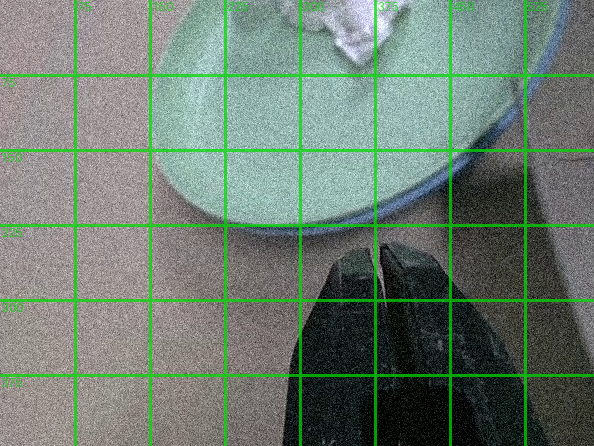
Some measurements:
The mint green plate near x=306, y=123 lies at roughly 8.6 inches from the camera.
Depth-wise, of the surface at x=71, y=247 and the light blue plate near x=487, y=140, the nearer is the light blue plate near x=487, y=140.
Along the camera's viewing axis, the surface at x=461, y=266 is 6.0 inches out.
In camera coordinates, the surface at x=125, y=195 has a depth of 10.4 inches.
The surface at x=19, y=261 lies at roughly 11.3 inches from the camera.
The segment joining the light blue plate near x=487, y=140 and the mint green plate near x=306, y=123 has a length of 3.7 inches.
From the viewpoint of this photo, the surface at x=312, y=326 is 2.9 inches away.
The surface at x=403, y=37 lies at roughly 8.1 inches from the camera.
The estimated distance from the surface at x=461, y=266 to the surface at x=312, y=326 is 3.8 inches.
